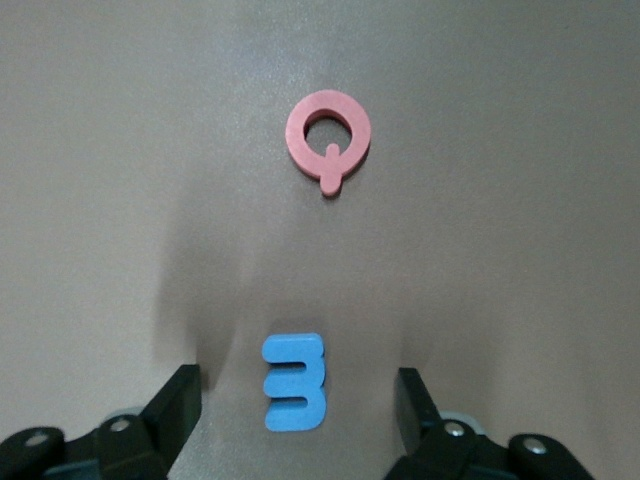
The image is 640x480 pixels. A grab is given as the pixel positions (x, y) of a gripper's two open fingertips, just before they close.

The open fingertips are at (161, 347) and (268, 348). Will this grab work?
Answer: No

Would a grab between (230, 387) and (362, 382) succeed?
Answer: Yes

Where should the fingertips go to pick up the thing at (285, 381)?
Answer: [[239, 379], [354, 377]]

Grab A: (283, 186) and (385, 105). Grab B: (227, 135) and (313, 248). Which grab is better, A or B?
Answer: A

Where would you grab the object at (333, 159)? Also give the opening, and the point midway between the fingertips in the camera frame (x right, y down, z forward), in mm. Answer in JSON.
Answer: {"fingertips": [[260, 131], [394, 146]], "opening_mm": 53, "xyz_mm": [2, -42, 152]}

